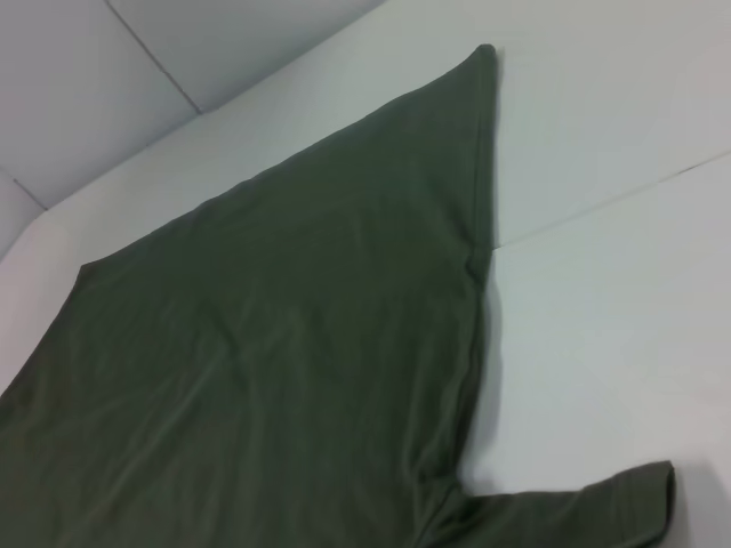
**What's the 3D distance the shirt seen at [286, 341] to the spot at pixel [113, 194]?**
26.1 inches

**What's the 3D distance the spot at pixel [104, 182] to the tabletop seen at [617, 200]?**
36.9 inches

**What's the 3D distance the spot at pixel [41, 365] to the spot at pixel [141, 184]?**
14.1 inches

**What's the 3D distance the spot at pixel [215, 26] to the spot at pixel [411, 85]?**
17.0 inches

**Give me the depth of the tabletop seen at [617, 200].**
14.6 inches

